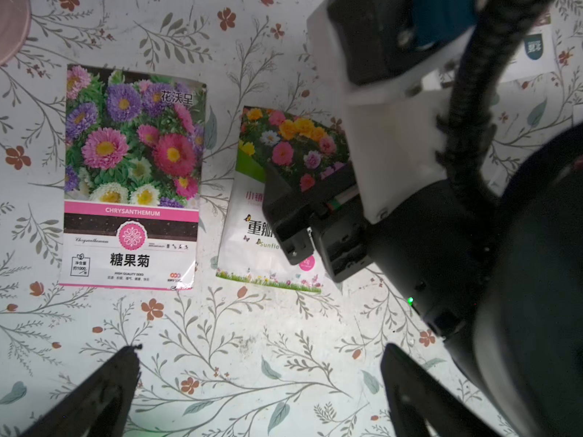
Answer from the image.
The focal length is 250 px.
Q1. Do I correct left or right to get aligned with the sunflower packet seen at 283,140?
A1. Right.

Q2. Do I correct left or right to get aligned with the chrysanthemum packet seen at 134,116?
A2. Left.

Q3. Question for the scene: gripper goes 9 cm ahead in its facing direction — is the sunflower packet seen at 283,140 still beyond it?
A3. Yes.

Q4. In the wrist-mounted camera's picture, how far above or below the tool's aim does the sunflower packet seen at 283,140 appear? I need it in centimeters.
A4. Up: 4.7 cm.

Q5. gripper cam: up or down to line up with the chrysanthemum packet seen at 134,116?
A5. Up.

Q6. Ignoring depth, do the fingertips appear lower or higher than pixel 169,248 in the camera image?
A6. Lower.

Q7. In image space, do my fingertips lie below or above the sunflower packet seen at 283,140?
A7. Below.

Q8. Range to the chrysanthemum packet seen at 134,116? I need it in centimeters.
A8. 21.2 cm.

